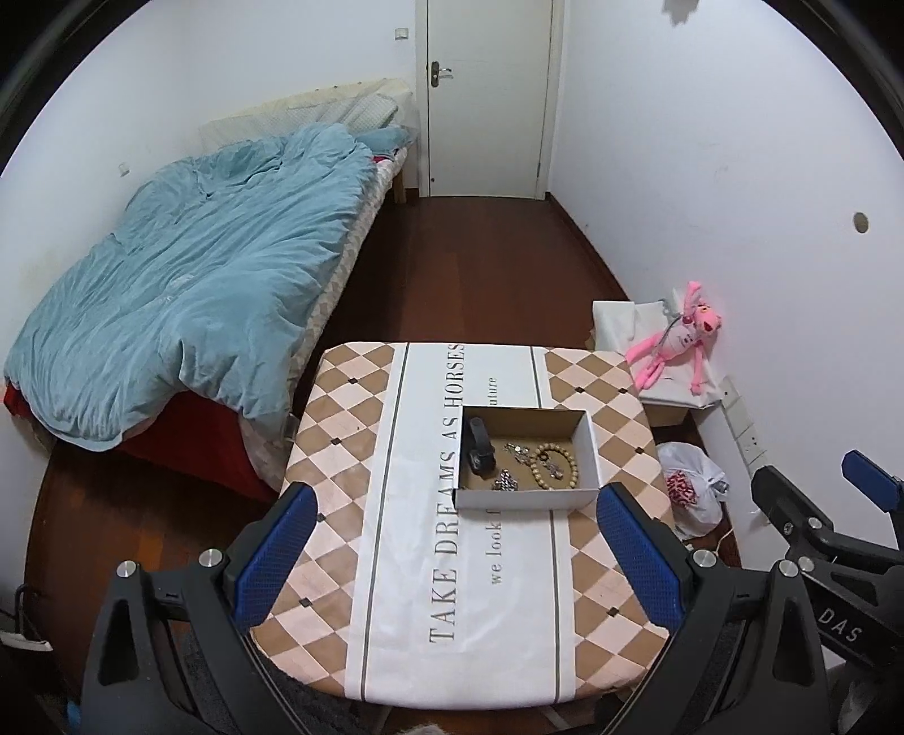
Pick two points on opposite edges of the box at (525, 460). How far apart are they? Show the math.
Physical span ≈ 13.8 cm
Edges: (525, 510), (526, 408)
Span in the image = sqrt((526 - 525)^2 + (510 - 408)^2) = 102 px
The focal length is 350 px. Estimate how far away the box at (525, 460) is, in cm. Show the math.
Depth = focal length * physical span / span in the image = 350 * 13.8 / 102 = 47.4 cm
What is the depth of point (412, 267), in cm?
163.2
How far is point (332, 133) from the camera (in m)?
1.299
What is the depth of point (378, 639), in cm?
32.2
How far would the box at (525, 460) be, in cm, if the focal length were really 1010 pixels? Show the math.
Depth = focal length * physical span / span in the image = 1010 * 13.8 / 102 = 136.6 cm
